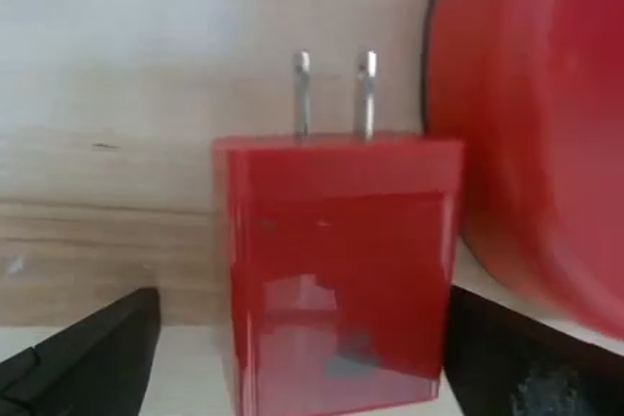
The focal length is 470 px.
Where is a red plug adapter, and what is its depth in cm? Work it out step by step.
Position in the image: (338, 202)
Edges: (222, 244), (456, 225)
Size in the image = sqrt((456 - 222)^2 + (244 - 225)^2) = 235 px
Actual size: about 4.4 cm
Distance = focal length * actual size / size in the image = 470 * 4.4 / 235 = 8.8 cm
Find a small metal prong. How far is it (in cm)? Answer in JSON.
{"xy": [367, 67], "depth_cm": 10.3}
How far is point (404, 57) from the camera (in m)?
0.104
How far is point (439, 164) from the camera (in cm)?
8.5
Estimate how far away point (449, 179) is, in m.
0.086
